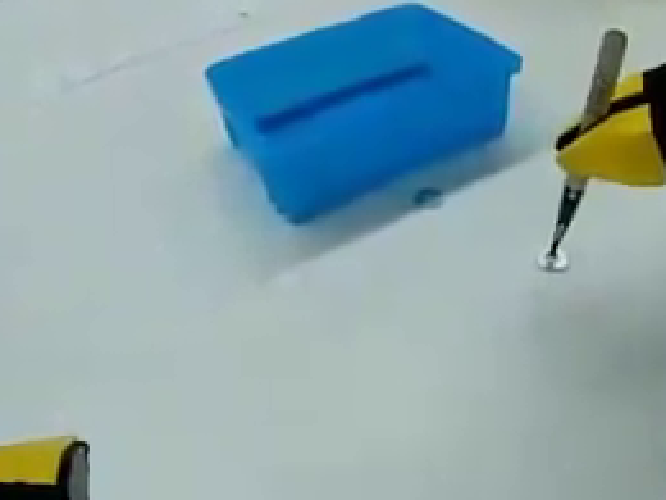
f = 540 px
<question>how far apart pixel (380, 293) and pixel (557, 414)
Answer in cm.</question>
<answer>10.1 centimeters</answer>
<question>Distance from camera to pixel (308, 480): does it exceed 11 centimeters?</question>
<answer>yes</answer>
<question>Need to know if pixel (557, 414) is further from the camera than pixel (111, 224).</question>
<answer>no</answer>
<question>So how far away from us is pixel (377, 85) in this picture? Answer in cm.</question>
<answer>38.2 centimeters</answer>
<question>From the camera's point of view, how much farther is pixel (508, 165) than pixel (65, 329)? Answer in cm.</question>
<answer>4.4 centimeters</answer>
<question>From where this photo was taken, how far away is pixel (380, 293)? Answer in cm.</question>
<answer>26.0 centimeters</answer>
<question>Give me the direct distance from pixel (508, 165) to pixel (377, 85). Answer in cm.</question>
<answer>12.4 centimeters</answer>
